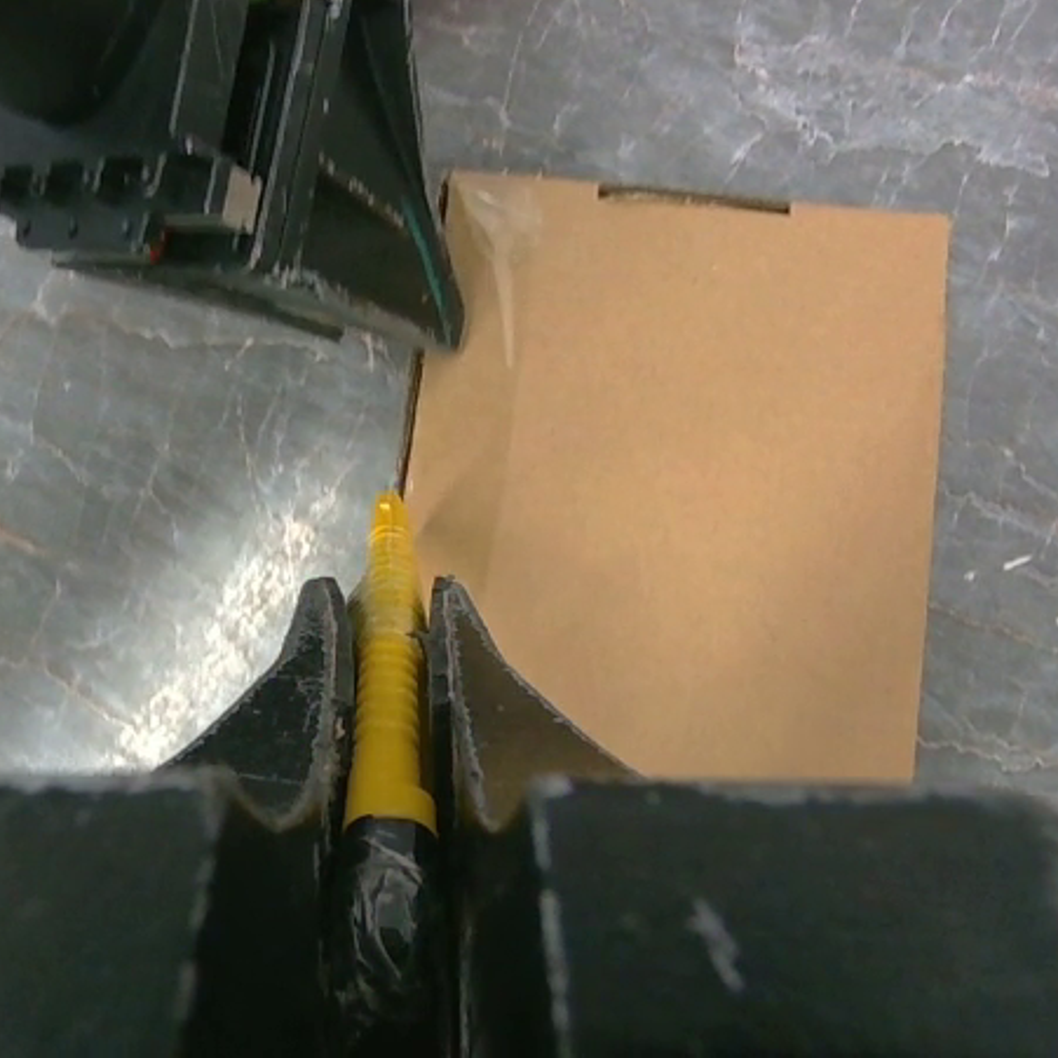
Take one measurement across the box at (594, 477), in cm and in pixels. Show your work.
True span ≈ 13.1 cm
Endpoints: (404, 462), (932, 504)
Apparent span = √((932 − 404)² + (504 − 462)²) = 530 px
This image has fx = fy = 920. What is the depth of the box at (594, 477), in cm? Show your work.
Distance = focal length × true span / apparent span = 920 × 13.1 / 530 = 22.7 cm
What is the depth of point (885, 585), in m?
0.22
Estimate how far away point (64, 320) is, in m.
0.29
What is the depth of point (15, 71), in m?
0.15
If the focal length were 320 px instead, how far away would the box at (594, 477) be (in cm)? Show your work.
Distance = focal length × true span / apparent span = 320 × 13.1 / 530 = 7.9 cm
